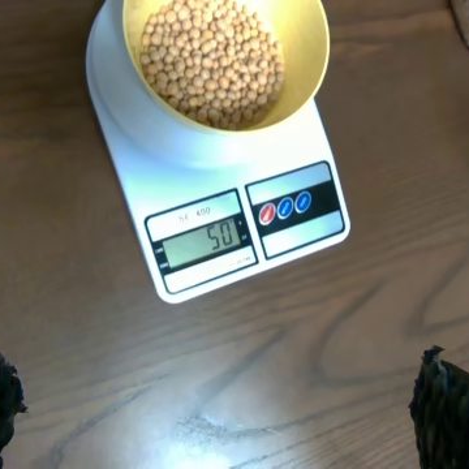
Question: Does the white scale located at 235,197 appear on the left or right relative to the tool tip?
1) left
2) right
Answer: 2

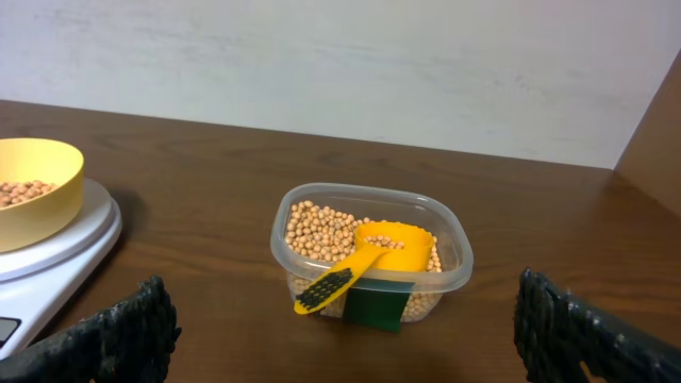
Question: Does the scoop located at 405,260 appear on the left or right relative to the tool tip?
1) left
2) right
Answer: 2

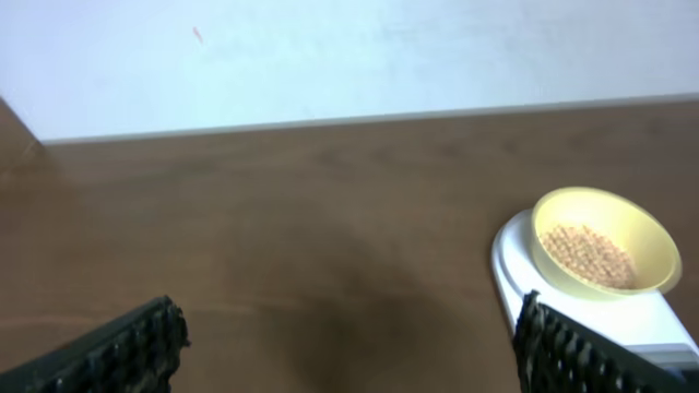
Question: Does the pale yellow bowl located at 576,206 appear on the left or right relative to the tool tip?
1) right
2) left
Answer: 1

